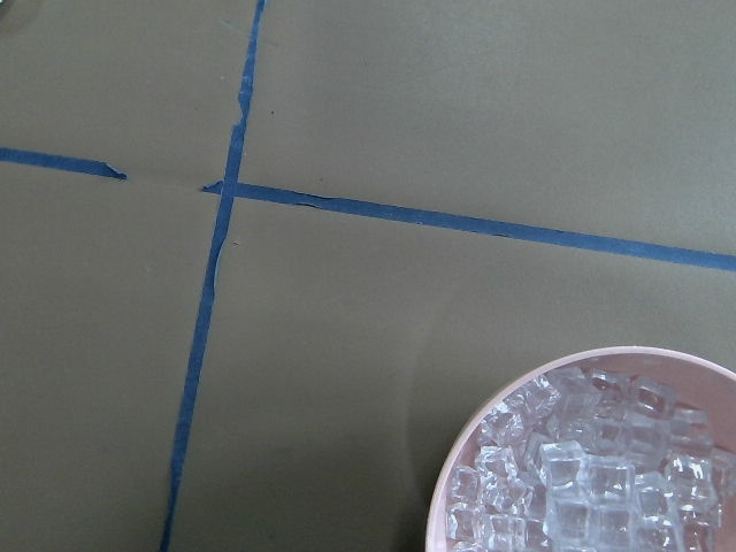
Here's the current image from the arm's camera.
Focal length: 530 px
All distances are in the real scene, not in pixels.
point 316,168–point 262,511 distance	237 mm.
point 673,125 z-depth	364 mm.
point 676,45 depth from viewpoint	367 mm.
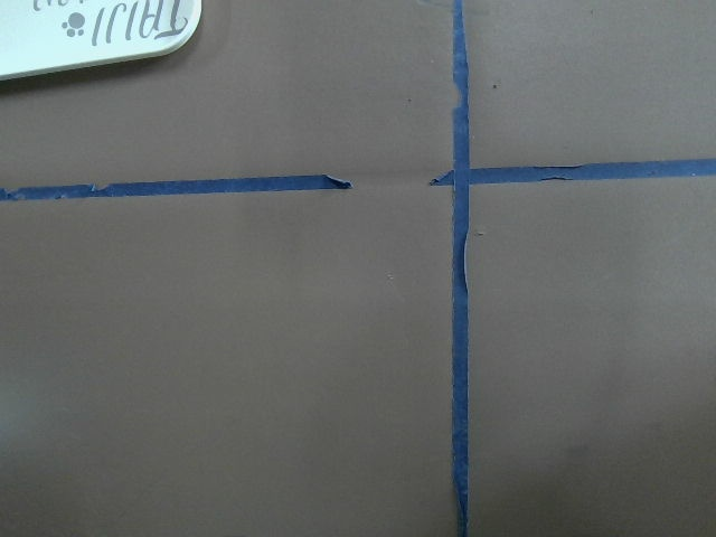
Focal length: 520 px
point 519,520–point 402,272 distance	171 mm.
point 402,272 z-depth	341 mm.
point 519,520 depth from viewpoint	321 mm.
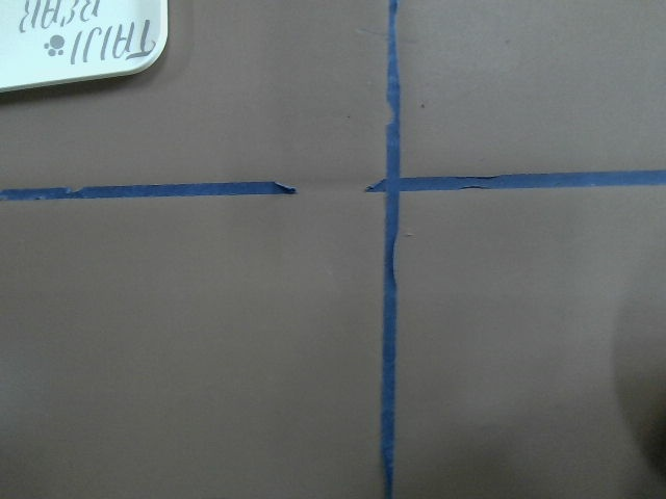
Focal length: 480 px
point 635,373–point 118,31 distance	472 mm.
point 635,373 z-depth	319 mm.
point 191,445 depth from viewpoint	373 mm.
